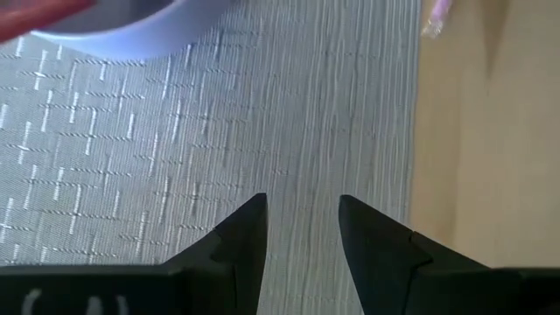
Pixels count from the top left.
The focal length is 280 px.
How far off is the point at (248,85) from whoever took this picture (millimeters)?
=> In this image, the depth of the point at (248,85) is roughly 199 millimeters.
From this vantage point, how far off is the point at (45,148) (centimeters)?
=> The point at (45,148) is at a depth of 19.7 centimeters.
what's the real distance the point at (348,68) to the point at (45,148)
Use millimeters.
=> The real-world distance between the point at (348,68) and the point at (45,148) is approximately 220 millimeters.
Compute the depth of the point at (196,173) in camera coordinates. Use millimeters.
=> From the viewpoint of this photo, the point at (196,173) is 191 millimeters away.
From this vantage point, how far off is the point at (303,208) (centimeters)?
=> The distance from the camera to the point at (303,208) is 18.7 centimeters.
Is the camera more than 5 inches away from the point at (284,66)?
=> yes
